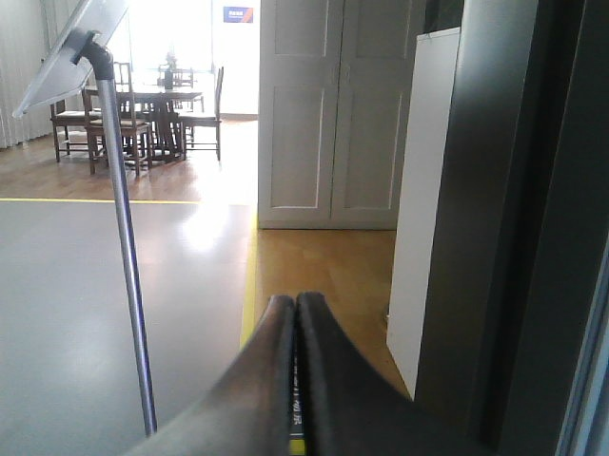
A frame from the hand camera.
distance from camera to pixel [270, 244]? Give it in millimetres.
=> About 2551 millimetres from the camera.
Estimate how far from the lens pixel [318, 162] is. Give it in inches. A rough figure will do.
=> 104 inches or so.
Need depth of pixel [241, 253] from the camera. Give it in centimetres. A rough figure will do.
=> I'd say 244 centimetres.
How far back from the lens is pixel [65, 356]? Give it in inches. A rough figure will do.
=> Maybe 64 inches.
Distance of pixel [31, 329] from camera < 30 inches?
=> No
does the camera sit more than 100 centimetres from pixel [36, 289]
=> Yes
